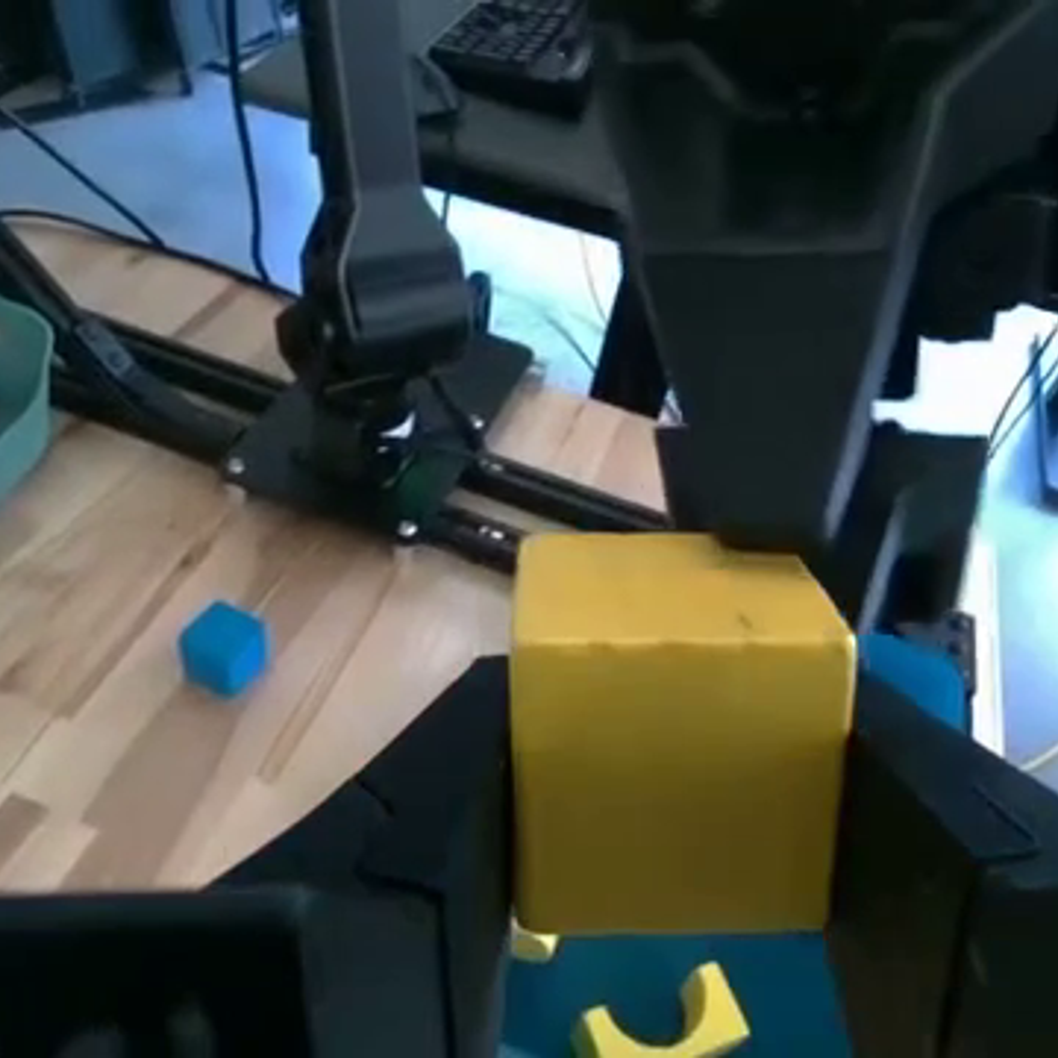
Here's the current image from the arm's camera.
the yellow block at [674, 733] distance to camera: 8.3cm
width of the yellow block at [674, 733] in scene: 2.9cm
